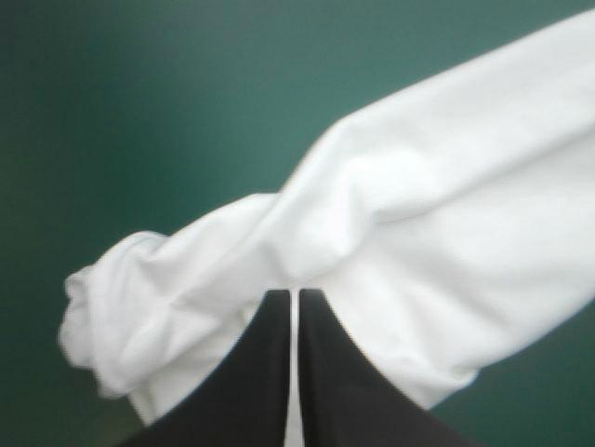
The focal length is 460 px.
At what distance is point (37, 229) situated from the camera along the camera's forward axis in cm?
25.8

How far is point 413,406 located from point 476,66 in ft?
0.78

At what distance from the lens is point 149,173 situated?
262mm

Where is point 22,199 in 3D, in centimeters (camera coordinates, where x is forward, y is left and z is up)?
(26.0, 15.2, 0.1)

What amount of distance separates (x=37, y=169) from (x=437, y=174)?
0.736 feet

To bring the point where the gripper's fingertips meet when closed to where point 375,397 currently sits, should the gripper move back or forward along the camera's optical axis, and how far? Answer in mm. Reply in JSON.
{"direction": "back", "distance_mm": 49}

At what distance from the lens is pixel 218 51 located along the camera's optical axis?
268 millimetres

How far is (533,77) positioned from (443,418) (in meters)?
0.19

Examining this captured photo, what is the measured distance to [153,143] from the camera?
0.26m

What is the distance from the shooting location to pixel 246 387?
0.07 metres

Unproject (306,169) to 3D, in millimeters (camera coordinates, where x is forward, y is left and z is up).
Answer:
(252, -7, 17)

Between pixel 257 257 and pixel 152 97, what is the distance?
111 mm

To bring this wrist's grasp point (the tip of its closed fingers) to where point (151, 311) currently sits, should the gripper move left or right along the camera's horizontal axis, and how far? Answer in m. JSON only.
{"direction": "left", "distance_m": 0.077}

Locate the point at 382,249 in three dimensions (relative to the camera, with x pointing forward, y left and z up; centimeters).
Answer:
(25.3, -4.9, -2.7)

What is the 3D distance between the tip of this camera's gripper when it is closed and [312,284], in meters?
0.13

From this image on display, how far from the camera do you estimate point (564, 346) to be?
24.7 centimetres

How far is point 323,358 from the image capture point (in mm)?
83

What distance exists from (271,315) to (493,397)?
197 mm

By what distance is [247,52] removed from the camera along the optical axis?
0.880 ft

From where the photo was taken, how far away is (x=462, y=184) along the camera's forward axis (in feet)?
0.84

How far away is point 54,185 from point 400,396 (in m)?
0.24

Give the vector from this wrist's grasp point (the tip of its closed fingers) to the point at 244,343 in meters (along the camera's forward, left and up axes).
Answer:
(-0.031, 0.011, 0.004)
